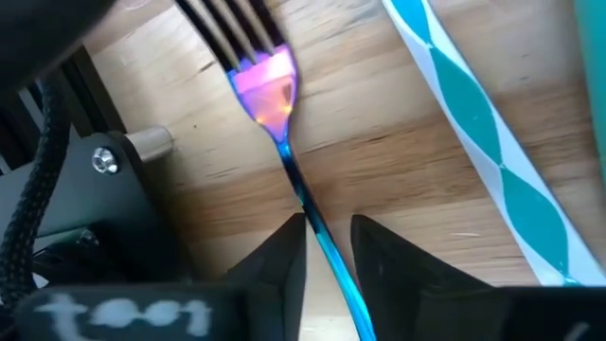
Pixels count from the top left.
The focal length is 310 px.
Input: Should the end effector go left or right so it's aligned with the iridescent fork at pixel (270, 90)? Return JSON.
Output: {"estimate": "left"}
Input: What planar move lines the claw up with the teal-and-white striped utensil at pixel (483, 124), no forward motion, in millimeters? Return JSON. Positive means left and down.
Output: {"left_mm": -37, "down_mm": -40}
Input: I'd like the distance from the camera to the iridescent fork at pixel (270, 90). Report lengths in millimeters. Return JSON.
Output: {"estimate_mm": 95}
